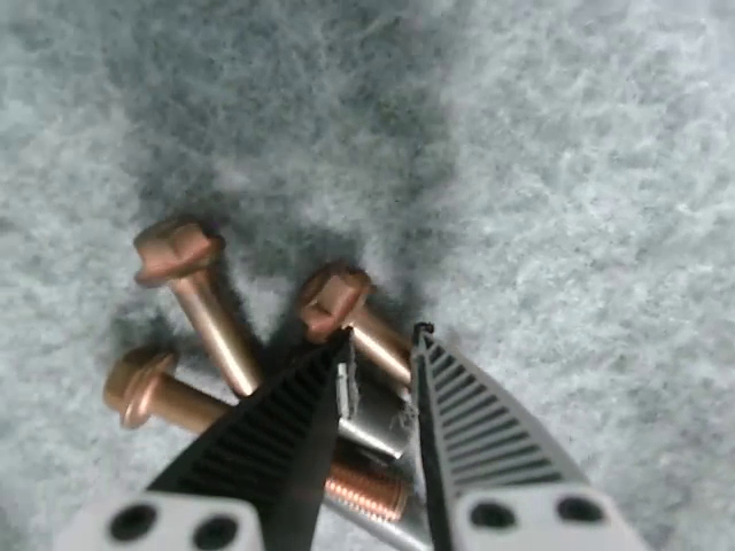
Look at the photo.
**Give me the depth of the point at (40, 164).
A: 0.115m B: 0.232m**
A

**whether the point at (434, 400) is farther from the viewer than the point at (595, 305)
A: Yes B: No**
B

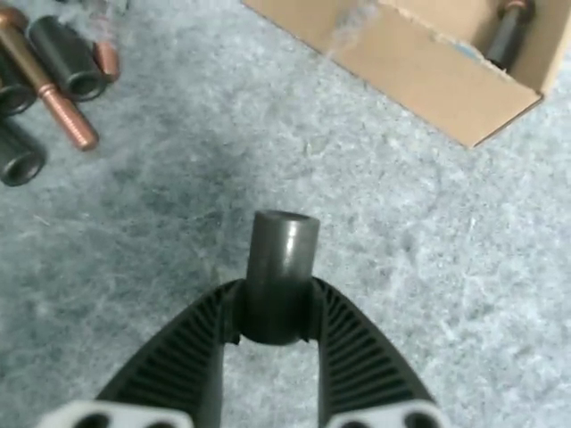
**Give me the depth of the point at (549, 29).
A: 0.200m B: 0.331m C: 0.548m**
A

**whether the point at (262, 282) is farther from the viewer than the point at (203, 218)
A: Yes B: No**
B

